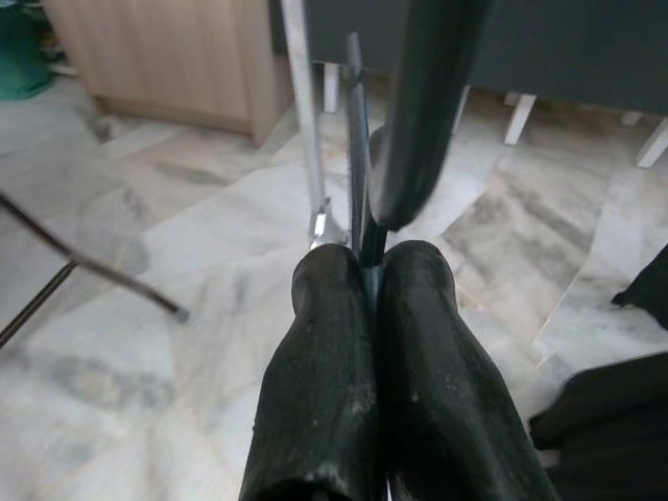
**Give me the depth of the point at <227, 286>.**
89.1 centimetres

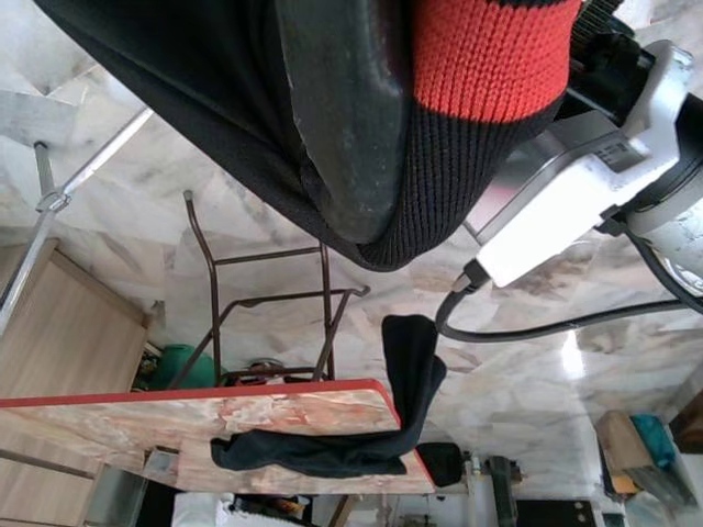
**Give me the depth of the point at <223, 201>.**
131.5 centimetres

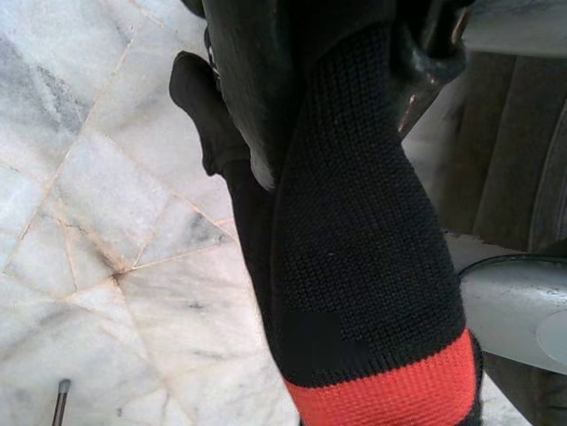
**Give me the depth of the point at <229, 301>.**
94.3 centimetres

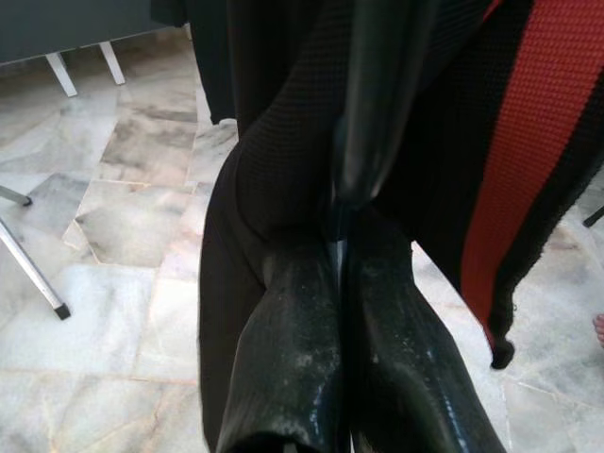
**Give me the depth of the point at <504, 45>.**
6.8 centimetres

